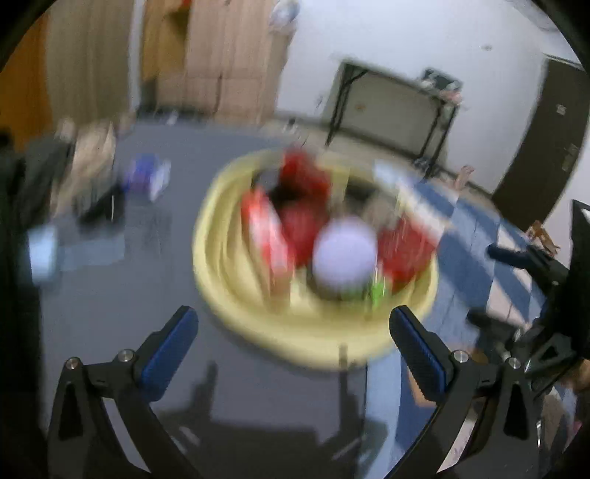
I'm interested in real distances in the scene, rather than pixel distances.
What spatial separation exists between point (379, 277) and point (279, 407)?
13.2 cm

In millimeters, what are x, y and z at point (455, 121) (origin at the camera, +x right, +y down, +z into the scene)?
(1358, -1046, 1305)

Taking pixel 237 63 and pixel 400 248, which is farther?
pixel 237 63

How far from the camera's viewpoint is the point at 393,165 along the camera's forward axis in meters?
1.50

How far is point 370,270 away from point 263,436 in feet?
0.52

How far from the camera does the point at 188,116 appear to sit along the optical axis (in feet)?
4.29

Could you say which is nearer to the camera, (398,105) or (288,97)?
(398,105)

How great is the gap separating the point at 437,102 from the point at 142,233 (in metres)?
2.06

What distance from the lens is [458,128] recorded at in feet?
4.38

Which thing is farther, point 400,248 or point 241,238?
point 241,238

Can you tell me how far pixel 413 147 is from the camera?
64.08 inches

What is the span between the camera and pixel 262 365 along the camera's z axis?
0.16m

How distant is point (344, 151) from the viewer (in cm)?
148.3

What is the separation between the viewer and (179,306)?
179mm

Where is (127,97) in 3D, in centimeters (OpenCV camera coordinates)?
(-134.0, -122.7, 118.4)

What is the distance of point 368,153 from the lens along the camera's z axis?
1.56m

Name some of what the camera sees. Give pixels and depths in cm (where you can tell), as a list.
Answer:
- yellow basin [235, 294]
- dark glossy table [110, 294]: 16.4 cm

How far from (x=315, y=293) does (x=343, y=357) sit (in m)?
0.07
